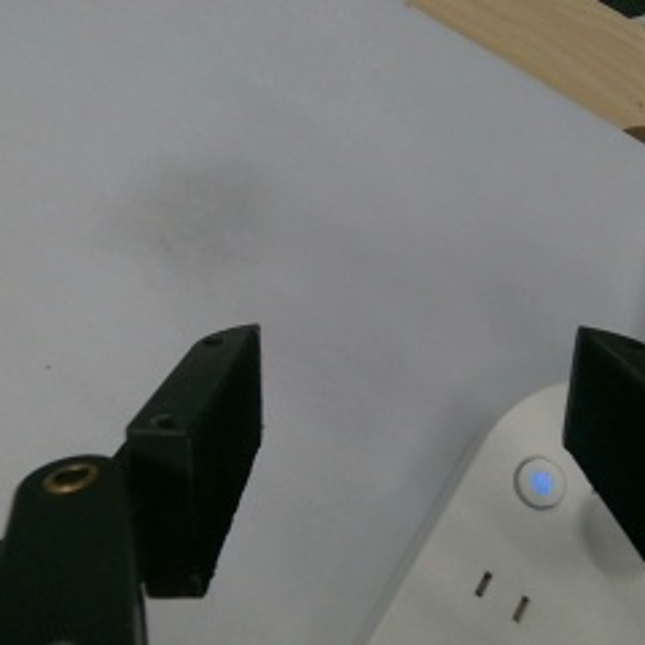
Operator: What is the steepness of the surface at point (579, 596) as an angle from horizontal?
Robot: About 2 deg.
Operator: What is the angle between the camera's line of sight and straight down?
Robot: About 22 deg.
